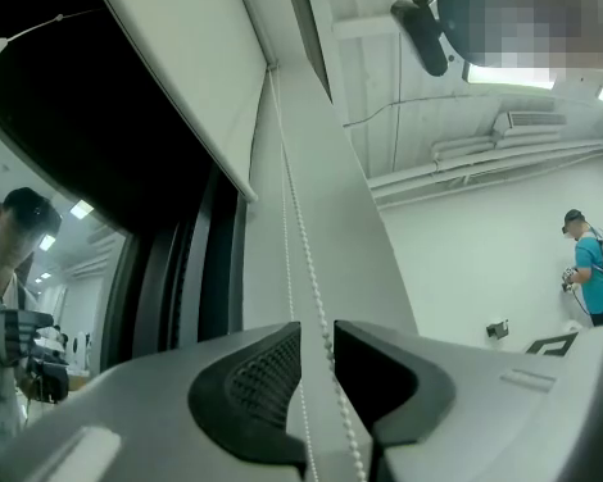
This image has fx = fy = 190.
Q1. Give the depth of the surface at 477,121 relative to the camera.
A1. Seen from the camera, the surface at 477,121 lies at a depth of 134 cm.

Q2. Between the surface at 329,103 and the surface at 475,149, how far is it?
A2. The actual distance between the surface at 475,149 and the surface at 329,103 is close to 218 cm.

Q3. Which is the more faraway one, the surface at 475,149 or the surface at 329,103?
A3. Depth comparison of the surface at 475,149 and the surface at 329,103: the farther is the surface at 475,149.

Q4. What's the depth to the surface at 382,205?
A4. The surface at 382,205 lies at roughly 203 cm from the camera.

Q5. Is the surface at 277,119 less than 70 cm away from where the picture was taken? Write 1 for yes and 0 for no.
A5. 1

